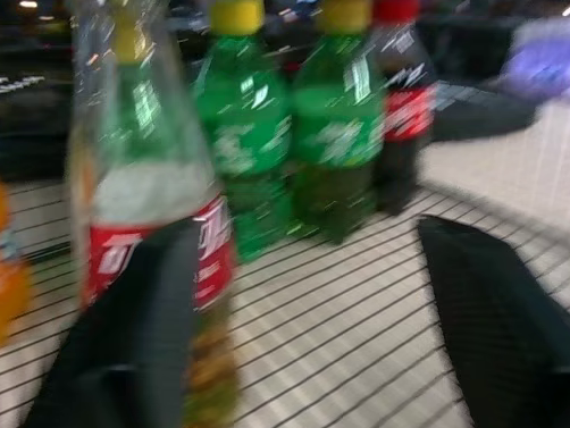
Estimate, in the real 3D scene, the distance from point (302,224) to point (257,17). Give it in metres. Roughly 0.138 m in a straight line.
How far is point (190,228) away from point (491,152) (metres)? That's roughly 0.437 m.
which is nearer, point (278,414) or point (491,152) It's point (278,414).
